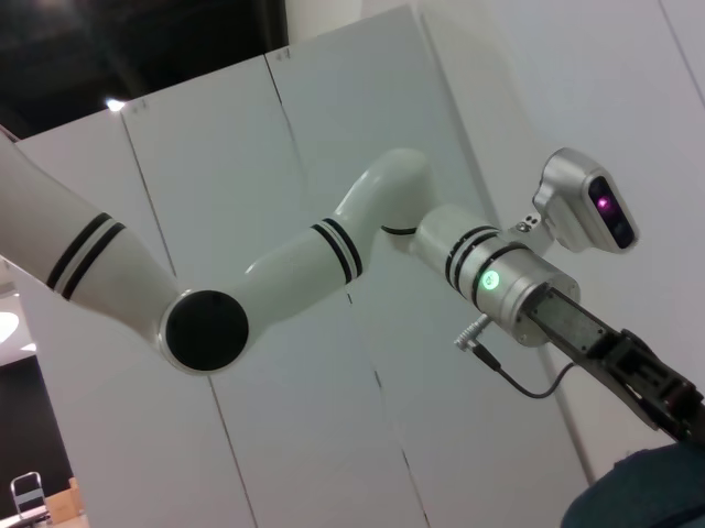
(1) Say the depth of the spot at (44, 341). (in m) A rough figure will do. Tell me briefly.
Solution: Looks like 1.7 m.
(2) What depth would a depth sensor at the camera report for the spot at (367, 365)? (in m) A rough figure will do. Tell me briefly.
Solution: Somewhere near 1.7 m.
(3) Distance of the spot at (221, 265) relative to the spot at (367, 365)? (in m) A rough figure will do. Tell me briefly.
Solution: The distance is about 0.5 m.
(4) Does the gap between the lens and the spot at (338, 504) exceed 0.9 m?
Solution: Yes.
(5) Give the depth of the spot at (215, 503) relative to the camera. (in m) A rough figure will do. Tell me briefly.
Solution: It's 1.6 m away.
